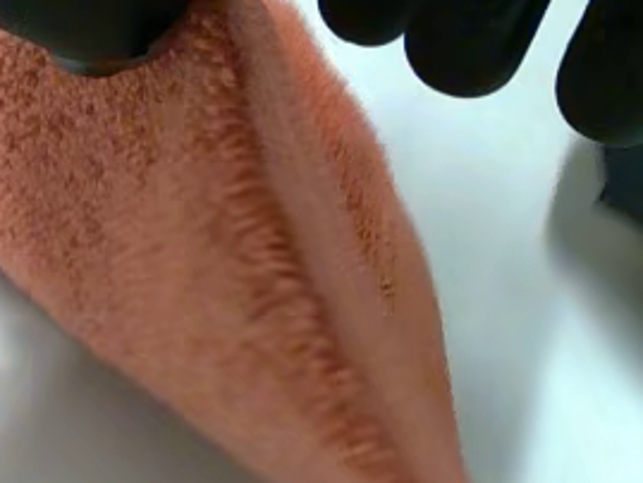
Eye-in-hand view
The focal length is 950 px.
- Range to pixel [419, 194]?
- 25.5 centimetres
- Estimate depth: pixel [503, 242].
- 25.2 centimetres
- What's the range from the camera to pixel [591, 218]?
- 27.1 centimetres
